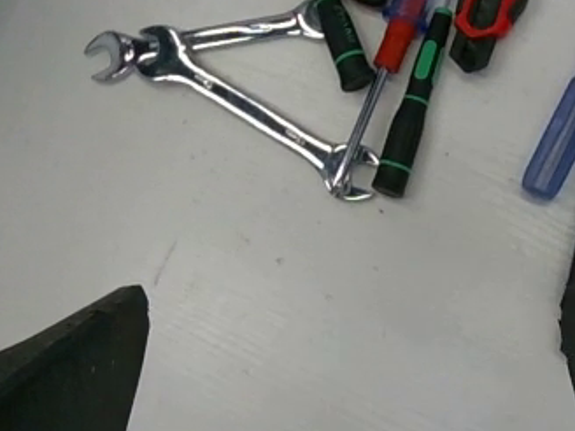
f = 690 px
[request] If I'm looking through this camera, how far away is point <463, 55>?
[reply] ~32.6cm
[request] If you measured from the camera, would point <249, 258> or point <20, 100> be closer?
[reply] Point <249, 258>
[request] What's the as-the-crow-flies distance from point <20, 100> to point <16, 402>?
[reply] ~34.9cm
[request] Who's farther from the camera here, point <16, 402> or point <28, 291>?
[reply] Point <28, 291>
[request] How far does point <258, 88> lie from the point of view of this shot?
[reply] ~36.8cm
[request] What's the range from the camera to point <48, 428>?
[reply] ~10.8cm
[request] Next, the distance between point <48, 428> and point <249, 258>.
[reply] ~25.1cm
